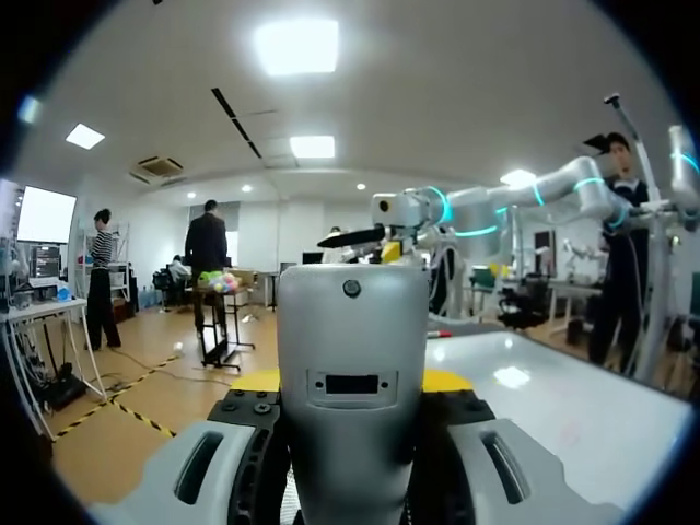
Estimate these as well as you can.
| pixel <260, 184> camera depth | 4127 millimetres |
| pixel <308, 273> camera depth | 73 millimetres |
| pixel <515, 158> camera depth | 2689 millimetres |
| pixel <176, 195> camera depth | 3662 millimetres |
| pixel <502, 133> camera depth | 2154 millimetres |
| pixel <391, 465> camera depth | 68 millimetres |
